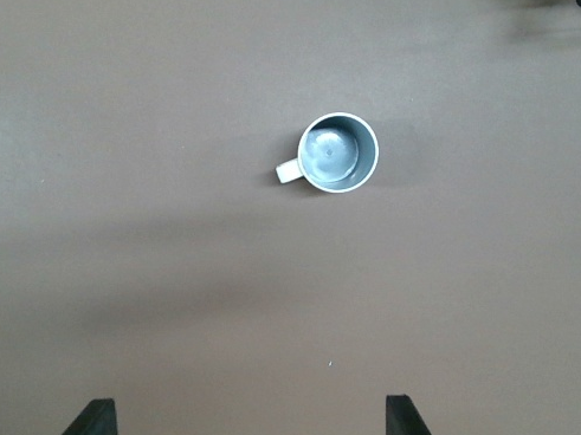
> Looking at the gripper, is the cup located at (x=336, y=158) off to its left or its right?
right
> how much further does the gripper need to advance to be level with the cup located at (x=336, y=158)
about 41.1 centimetres
